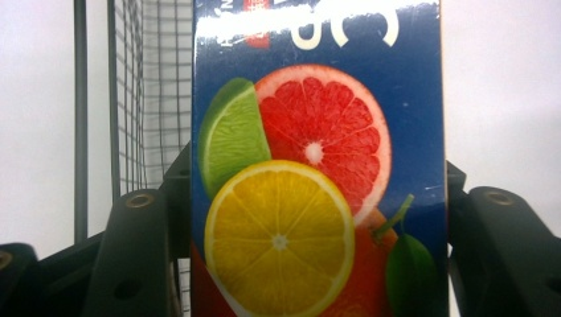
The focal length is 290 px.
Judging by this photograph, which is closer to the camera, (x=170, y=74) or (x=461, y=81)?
(x=170, y=74)

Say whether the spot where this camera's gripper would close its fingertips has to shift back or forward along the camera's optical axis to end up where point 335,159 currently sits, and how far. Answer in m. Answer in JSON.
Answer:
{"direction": "back", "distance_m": 0.042}

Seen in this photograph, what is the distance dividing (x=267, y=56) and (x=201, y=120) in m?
0.023

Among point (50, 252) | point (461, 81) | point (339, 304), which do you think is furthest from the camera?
point (461, 81)

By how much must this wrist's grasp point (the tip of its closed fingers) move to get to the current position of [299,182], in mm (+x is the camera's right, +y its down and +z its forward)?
(-5, 4, -43)

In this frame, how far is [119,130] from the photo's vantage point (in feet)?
0.688

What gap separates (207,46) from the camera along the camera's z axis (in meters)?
0.070

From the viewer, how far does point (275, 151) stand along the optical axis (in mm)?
69

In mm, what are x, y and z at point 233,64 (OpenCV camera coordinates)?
(-12, -23, 70)

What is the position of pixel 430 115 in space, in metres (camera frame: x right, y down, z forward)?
(0.036, -0.011, 0.069)

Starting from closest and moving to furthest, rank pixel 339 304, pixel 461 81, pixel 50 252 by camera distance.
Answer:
1. pixel 339 304
2. pixel 50 252
3. pixel 461 81

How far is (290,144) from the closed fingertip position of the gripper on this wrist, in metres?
0.043

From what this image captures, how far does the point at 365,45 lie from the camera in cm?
7.0

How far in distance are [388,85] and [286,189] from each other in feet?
0.116

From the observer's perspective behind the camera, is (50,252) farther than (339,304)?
Yes

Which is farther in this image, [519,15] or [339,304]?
[519,15]

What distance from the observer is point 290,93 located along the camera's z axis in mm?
70

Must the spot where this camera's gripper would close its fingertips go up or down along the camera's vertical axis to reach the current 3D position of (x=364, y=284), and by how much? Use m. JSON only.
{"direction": "down", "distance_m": 0.028}

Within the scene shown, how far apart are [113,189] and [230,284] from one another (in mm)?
173

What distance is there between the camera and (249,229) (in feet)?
0.222

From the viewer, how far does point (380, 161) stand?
6.9cm

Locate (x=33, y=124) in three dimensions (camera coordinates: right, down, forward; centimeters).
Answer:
(-17.4, -2.4, 20.1)

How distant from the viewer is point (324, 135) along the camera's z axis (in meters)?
0.069

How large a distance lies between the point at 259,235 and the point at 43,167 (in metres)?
0.207

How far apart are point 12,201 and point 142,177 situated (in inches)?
3.28

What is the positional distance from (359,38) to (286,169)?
0.036 m

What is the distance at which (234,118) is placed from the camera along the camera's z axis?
0.230ft
